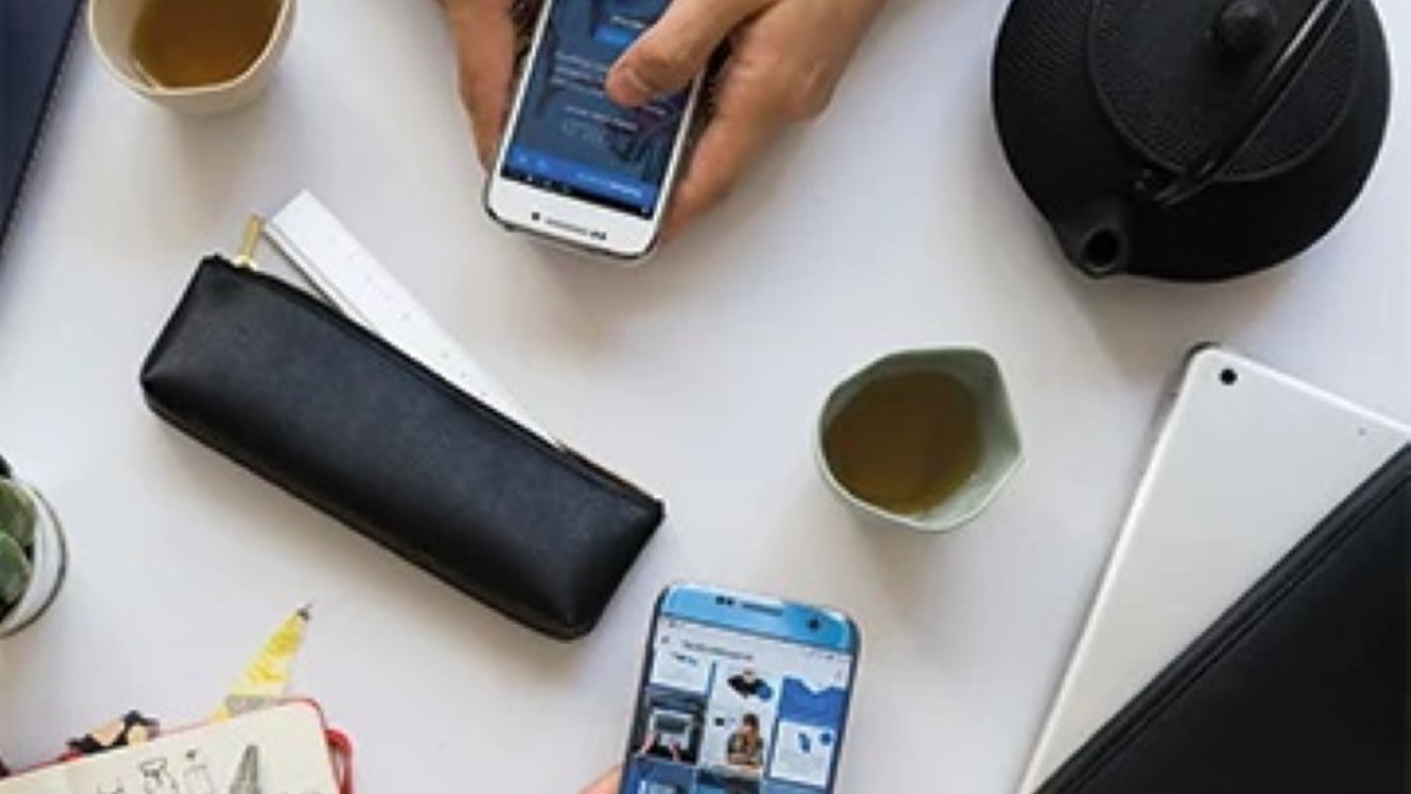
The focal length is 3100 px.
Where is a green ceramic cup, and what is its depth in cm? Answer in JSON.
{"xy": [988, 427], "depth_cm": 117.4}
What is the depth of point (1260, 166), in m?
1.161
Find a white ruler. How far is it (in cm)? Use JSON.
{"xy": [381, 302], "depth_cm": 120.7}
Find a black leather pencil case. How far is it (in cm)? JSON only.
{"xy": [395, 449], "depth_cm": 118.6}
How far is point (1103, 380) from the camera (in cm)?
120.8
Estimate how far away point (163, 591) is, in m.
1.195
